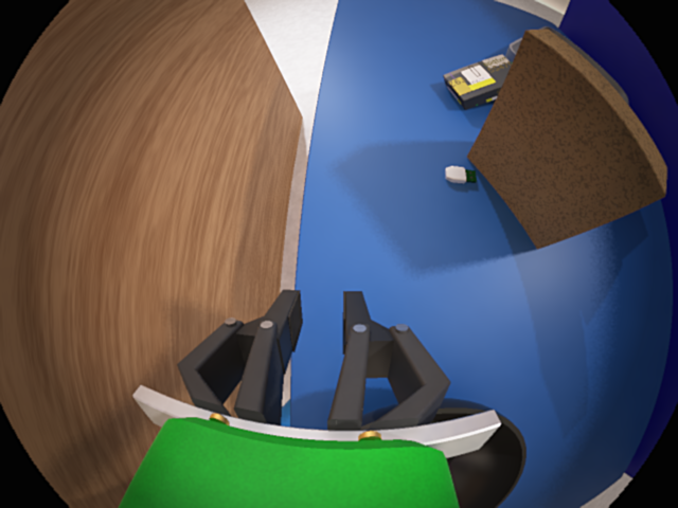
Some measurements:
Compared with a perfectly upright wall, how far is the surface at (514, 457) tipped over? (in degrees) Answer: 8 deg
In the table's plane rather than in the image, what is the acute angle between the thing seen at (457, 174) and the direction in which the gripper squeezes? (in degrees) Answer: 4 deg
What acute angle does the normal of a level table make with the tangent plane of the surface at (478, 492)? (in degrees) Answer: 26 deg
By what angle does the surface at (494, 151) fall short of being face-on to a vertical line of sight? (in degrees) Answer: 90 deg
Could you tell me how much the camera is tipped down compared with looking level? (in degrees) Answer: 76 deg
